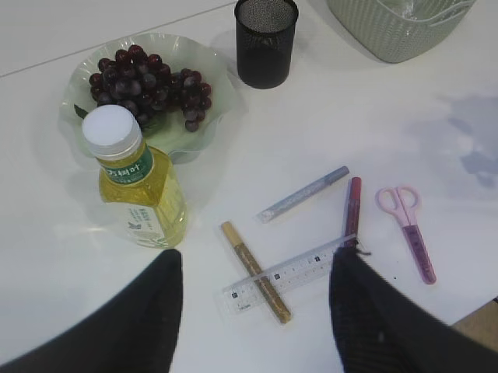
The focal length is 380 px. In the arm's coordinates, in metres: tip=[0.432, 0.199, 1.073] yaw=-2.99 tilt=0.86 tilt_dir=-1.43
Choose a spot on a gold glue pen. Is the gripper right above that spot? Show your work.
Gold glue pen: at (263, 284)
Where the gripper would land: (246, 347)
Gap right in the picture ≈ 0.018 m
Gap up in the picture ≈ 0.062 m
Picture right, in the arm's axes = (cos(yaw), sin(yaw)) = (cos(-2.99), sin(-2.99)) = (-0.989, -0.151)
Picture up, in the arm's axes = (-sin(yaw), cos(yaw)) = (0.151, -0.989)
Move = gap right × picture right + gap up × picture up = 0.018 × (-0.989, -0.151) + 0.062 × (0.151, -0.989) = (-0.008, -0.064) m
Goal = tip + move = (0.432, 0.199) + (-0.008, -0.064) = (0.424, 0.135) m
Distance to move = √((-0.008)² + (-0.064)²) = 0.064 m
Lined up (within 0.02 m)? 0.064 ≥ 0.02, so no
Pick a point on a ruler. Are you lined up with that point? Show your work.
Ruler: at (306, 267)
Where the gripper would land: (246, 347)
Gap right in the picture ≈ 0.068 m
Gap up in the picture ≈ 0.083 m
Picture right, in the arm's axes = (cos(yaw), sin(yaw)) = (cos(-2.99), sin(-2.99)) = (-0.989, -0.151)
Picture up, in the arm's axes = (-sin(yaw), cos(yaw)) = (0.151, -0.989)
Move = gap right × picture right + gap up × picture up = 0.068 × (-0.989, -0.151) + 0.083 × (0.151, -0.989) = (-0.055, -0.092) m
Goal = tip + move = (0.432, 0.199) + (-0.055, -0.092) = (0.377, 0.107) m
Distance to move = √((-0.055)² + (-0.092)²) = 0.107 m
Lined up (within 0.02 m)? 0.107 ≥ 0.02, so no
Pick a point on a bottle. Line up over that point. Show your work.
Bottle: at (138, 186)
Where the gripper would land: (246, 347)
Gap right in the picture ≈ -0.096 m
Gap up in the picture ≈ 0.115 m
Picture right, in the arm's axes = (cos(yaw), sin(yaw)) = (cos(-2.99), sin(-2.99)) = (-0.989, -0.151)
Picture up, in the arm's axes = (-sin(yaw), cos(yaw)) = (0.151, -0.989)
Move = gap right × picture right + gap up × picture up = -0.096 × (-0.989, -0.151) + 0.115 × (0.151, -0.989) = (0.112, -0.099) m
Goal = tip + move = (0.432, 0.199) + (0.112, -0.099) = (0.544, 0.100) m
Distance to move = √(0.112² + (-0.099)²) = 0.149 m
Lined up before moving (within 0.02 m)? 0.149 ≥ 0.02, so no
